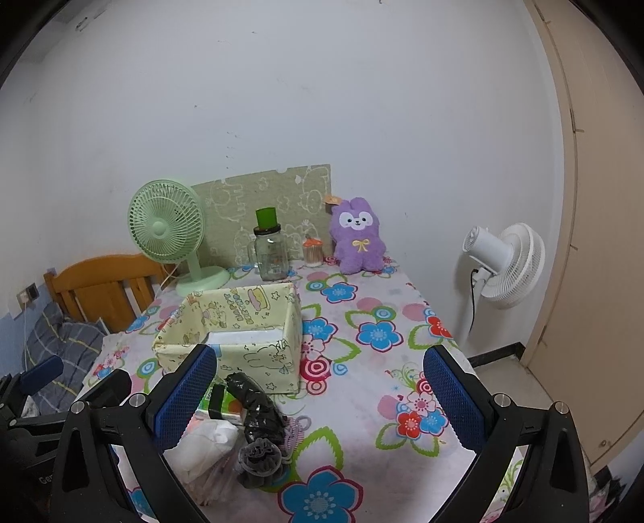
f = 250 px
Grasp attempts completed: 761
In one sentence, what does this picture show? A robot gripper's jaws with blue pads frame a table with a floral cover, holding a fabric box, a fan, a jar and a plush toy, against a pale wall.
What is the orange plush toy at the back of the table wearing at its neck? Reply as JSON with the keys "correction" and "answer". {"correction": "The plush toy is purple, not orange.", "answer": "a yellow bow"}
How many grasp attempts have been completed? 761 grasp attempts
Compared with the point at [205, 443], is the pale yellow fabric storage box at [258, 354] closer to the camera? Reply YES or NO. NO
